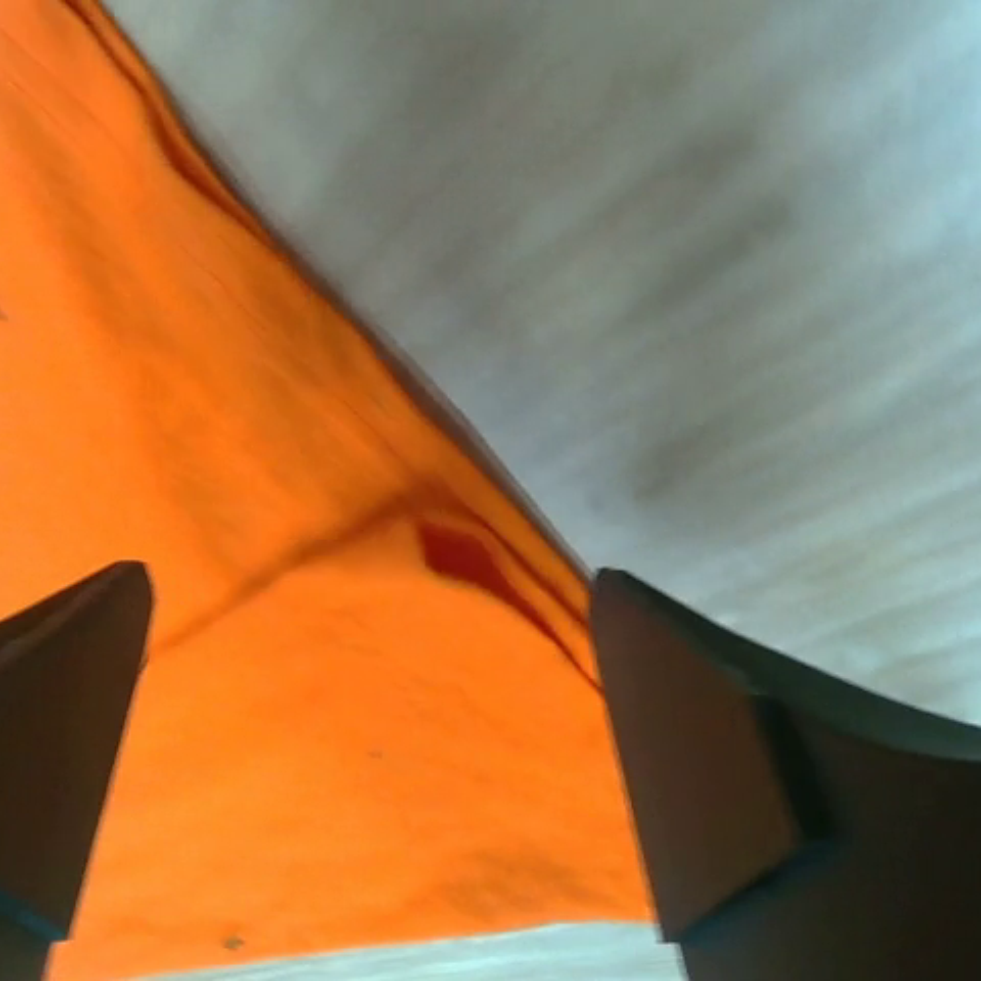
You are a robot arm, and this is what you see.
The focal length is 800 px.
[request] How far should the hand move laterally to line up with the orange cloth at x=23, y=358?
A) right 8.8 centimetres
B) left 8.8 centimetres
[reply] B) left 8.8 centimetres
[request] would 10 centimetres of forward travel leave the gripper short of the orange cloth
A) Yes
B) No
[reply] B) No
